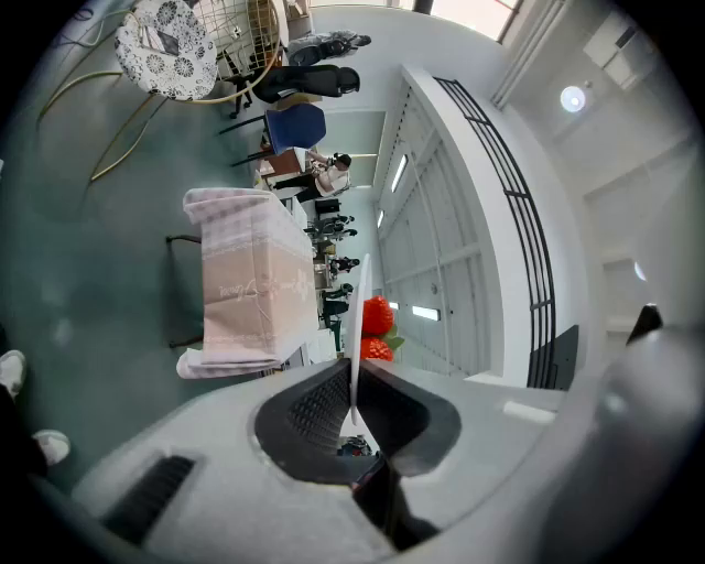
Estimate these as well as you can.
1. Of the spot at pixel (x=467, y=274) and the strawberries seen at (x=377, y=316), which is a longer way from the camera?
spot at pixel (x=467, y=274)
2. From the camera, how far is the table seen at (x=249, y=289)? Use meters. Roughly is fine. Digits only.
0.5
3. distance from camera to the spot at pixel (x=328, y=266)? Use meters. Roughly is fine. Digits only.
3.8
